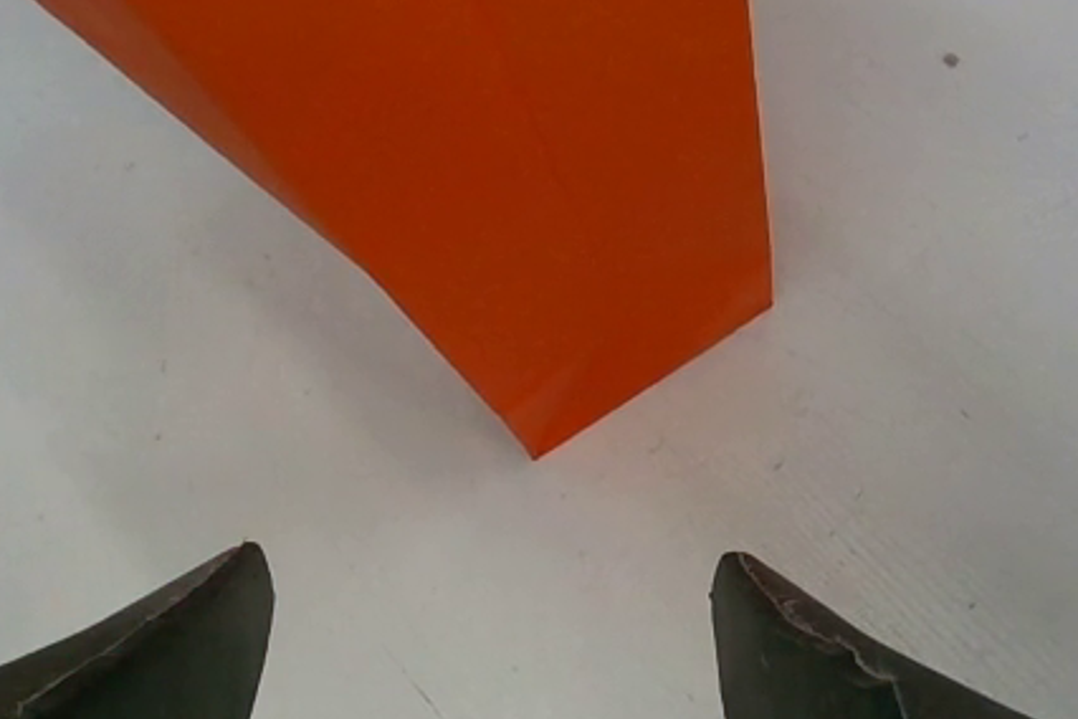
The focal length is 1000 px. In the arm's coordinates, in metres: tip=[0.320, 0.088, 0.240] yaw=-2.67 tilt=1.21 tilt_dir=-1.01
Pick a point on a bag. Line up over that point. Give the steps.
Bag: at (471, 51)
Going straight down, the gripper lands at: (653, 698)
Offset right in the picture ≈ -0.012 m
Offset up in the picture ≈ 0.114 m
Picture right, in the arm's axes = (cos(yaw), sin(yaw)) = (cos(-2.67), sin(-2.67)) = (-0.891, -0.454)
Picture up, in the arm's axes = (-sin(yaw), cos(yaw)) = (0.454, -0.891)
Move = offset right * picture right + offset up * picture up = -0.012 * (-0.891, -0.454) + 0.114 * (0.454, -0.891) = (0.062, -0.096) m
Goal = tip + move = (0.320, 0.088) + (0.062, -0.096) = (0.382, -0.008) m
Length of the move = sqrt(0.062^2 + (-0.096)^2) = 0.114 m
Lined up to begin with (within 0.02 m)? 0.114 >= 0.02, so no
